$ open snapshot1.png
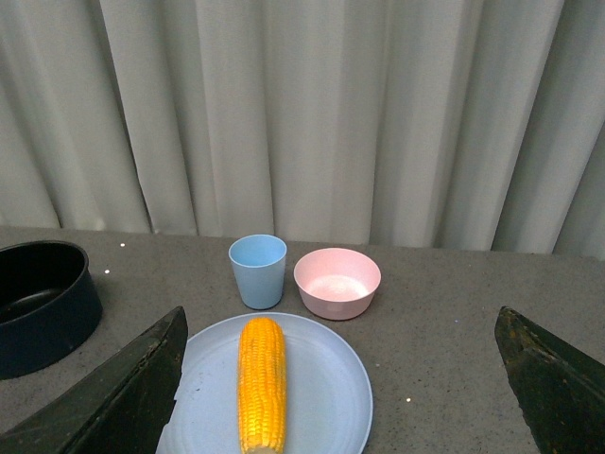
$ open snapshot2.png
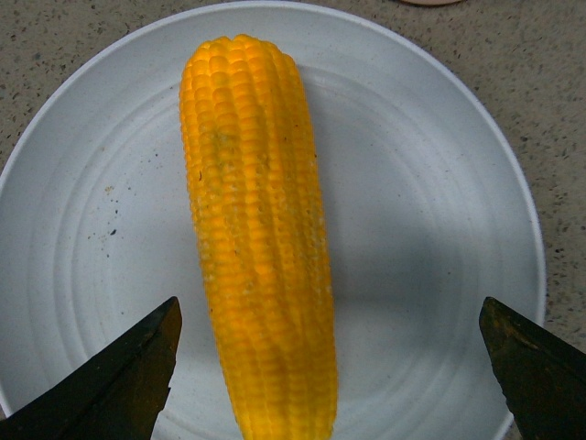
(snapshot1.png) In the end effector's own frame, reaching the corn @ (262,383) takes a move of 5 cm to the left, 24 cm down and 17 cm forward.
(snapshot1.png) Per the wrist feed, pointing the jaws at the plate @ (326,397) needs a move down.
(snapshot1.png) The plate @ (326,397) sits 40 cm from the camera.
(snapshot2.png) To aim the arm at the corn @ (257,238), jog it 2 cm to the left and 1 cm up.
